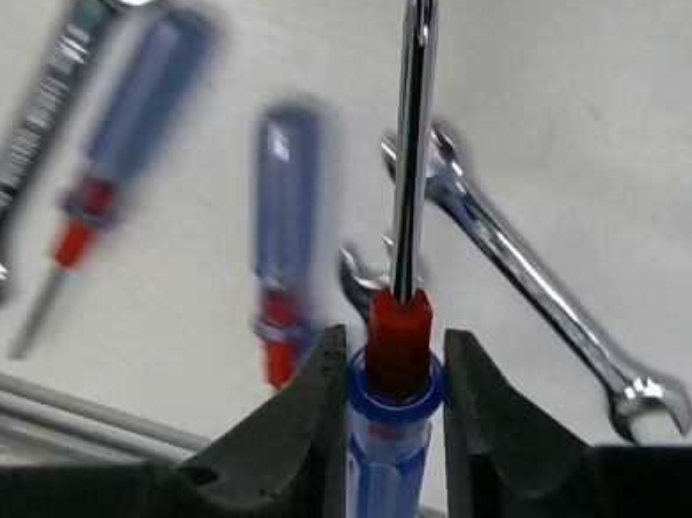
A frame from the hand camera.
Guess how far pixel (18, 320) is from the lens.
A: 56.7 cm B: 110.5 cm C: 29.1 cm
C
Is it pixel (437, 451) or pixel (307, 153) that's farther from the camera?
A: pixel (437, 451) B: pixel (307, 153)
A
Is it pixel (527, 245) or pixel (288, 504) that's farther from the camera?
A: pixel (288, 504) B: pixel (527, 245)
B
